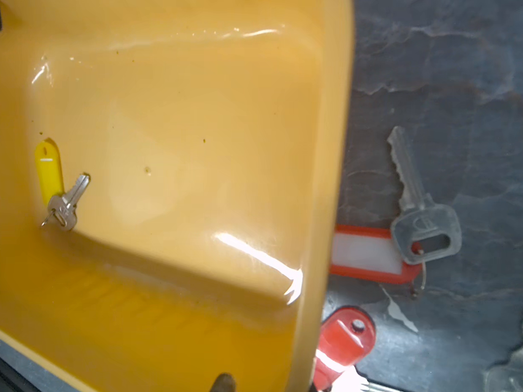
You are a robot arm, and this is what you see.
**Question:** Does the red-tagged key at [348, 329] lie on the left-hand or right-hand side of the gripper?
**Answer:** right

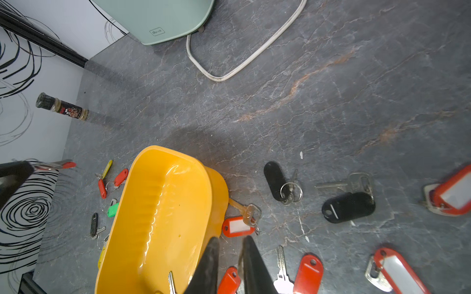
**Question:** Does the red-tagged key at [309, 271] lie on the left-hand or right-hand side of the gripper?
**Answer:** right

